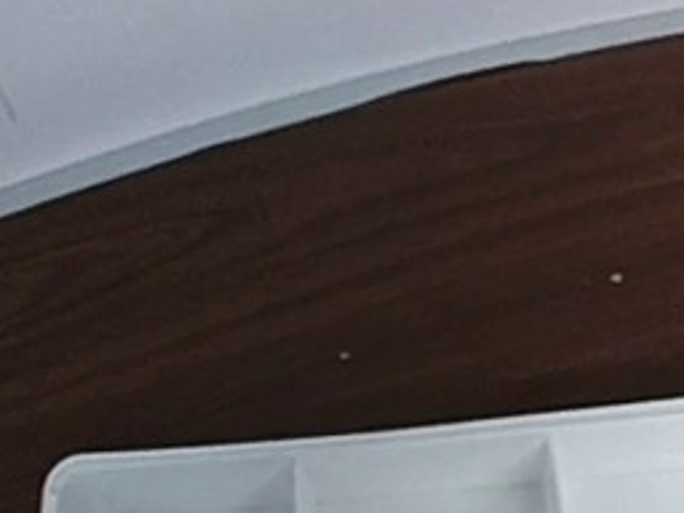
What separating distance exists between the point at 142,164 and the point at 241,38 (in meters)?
0.075

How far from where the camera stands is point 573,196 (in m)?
0.373

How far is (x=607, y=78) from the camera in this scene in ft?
1.372

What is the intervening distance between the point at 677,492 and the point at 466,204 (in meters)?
0.153

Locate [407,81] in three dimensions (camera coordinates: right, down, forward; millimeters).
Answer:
(31, -85, 434)

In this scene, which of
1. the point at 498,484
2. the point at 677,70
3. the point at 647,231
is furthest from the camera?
the point at 677,70

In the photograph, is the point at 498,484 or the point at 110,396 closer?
the point at 498,484

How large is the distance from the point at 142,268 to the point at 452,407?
0.485 ft

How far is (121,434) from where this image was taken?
332 millimetres

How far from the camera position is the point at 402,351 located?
337 mm

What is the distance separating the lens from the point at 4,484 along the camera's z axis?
1.067 feet

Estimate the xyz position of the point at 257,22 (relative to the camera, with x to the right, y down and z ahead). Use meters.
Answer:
(-0.042, -0.110, 0.416)

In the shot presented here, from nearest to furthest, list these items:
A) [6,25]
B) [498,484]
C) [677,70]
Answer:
[498,484]
[6,25]
[677,70]

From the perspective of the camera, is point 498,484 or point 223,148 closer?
point 498,484

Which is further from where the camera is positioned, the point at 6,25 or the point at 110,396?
the point at 6,25

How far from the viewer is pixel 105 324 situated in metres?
0.365

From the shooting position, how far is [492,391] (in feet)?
1.054

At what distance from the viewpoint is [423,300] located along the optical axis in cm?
35.1

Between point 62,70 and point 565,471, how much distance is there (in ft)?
0.942

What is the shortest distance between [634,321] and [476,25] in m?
0.190

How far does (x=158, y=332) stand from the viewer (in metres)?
0.359

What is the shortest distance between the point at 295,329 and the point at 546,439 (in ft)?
0.384

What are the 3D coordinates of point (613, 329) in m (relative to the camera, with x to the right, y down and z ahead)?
(0.103, 0.027, 0.330)
